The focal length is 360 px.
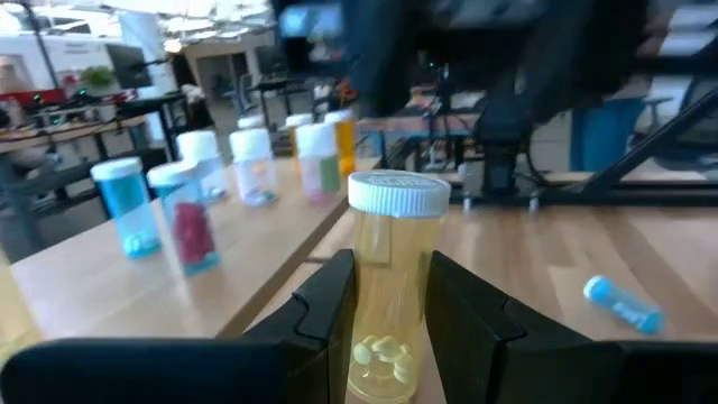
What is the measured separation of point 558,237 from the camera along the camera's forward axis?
0.51 meters

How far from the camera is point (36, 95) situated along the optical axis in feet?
9.98

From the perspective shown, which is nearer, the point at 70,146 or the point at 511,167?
the point at 511,167

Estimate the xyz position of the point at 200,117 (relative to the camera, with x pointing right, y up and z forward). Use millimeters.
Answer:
(-2068, 1129, 4646)

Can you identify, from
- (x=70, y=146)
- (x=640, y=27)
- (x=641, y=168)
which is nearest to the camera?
(x=640, y=27)

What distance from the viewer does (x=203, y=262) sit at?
219 mm

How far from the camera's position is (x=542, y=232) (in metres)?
0.53

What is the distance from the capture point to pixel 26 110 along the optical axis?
2.91m

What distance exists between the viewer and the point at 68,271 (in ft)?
0.76

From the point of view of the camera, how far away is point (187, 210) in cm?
21.3

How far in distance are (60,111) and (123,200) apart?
3724 mm

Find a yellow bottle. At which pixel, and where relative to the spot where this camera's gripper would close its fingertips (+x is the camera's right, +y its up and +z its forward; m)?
(392, 285), offset (-0.002, -0.002, -0.014)

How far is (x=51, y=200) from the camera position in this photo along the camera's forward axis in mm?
2911

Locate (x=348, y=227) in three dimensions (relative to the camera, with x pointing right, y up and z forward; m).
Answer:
(-0.022, -0.037, 0.617)

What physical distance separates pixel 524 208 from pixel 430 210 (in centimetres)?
58.6

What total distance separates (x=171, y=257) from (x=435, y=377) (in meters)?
0.23

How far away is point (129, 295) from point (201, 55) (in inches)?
206.38

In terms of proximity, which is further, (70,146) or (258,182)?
(70,146)
